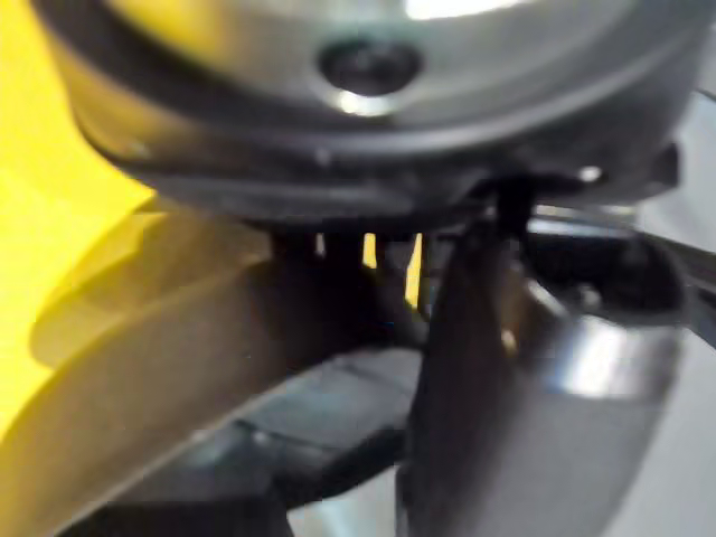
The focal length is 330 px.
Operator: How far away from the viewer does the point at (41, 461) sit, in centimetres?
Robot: 7.0 cm, roughly.
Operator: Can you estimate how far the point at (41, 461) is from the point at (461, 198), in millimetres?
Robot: Best guess: 101 mm.
